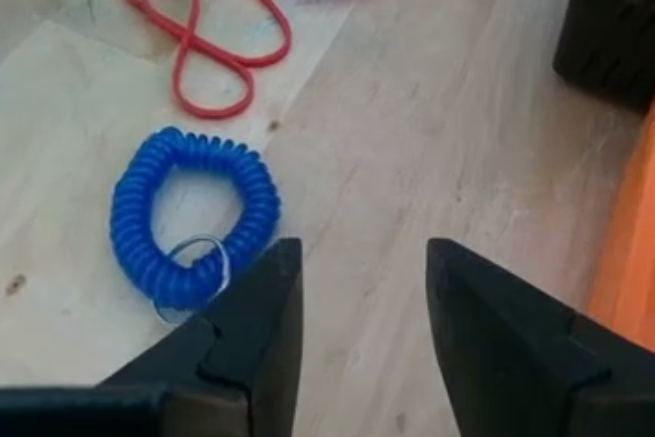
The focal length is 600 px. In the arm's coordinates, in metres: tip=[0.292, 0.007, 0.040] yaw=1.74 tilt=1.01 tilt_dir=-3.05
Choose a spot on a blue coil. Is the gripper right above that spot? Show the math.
Blue coil: pixel (197, 215)
Spot straight below the gripper: (326, 347)
Gap right in the image ≈ -0.036 m
Gap up in the image ≈ 0.035 m
Image right, in the arm's axes = (cos(yaw), sin(yaw)) = (cos(1.74), sin(1.74)) = (-0.168, 0.986)
Image up, in the arm's axes = (-sin(yaw), cos(yaw)) = (-0.986, -0.168)
Move = gap right · image right + gap up · image up = -0.036 · (-0.168, 0.986) + 0.035 · (-0.986, -0.168) = (-0.028, -0.041) m
Target = tip + move = (0.292, 0.007) + (-0.028, -0.041) = (0.264, -0.034) m
Length of the move = √((-0.028)² + (-0.041)²) = 0.050 m
Lined up (within 0.02 m)? 0.050 ≥ 0.02, so no
